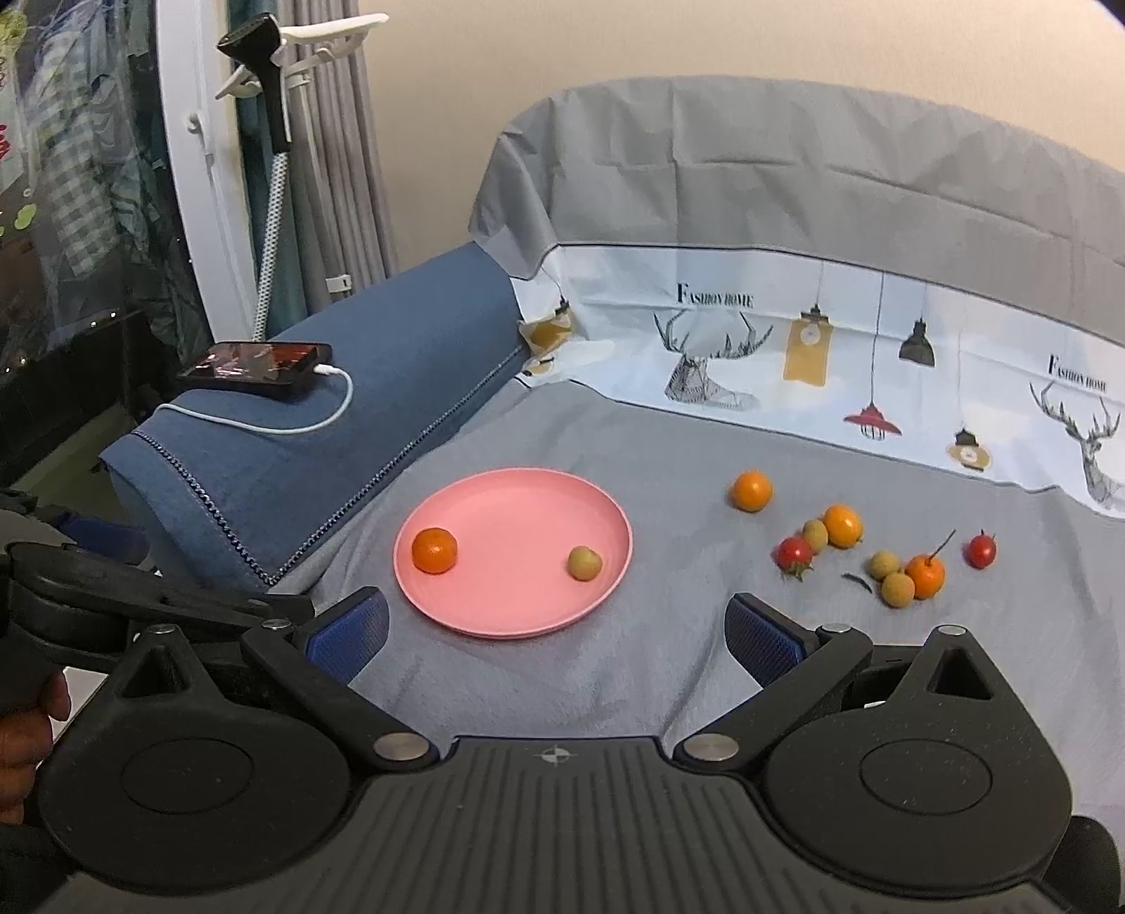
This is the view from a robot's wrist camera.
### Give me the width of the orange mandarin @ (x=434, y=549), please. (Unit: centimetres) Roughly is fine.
4 cm.

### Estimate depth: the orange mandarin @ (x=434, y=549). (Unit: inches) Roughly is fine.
17 in.

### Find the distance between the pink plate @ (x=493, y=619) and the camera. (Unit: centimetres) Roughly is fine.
39 cm.

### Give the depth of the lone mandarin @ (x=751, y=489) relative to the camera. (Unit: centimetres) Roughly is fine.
48 cm.

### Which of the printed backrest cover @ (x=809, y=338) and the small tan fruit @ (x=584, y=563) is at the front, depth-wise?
The small tan fruit.

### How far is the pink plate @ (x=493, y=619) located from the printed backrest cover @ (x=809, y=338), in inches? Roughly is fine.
23 in.

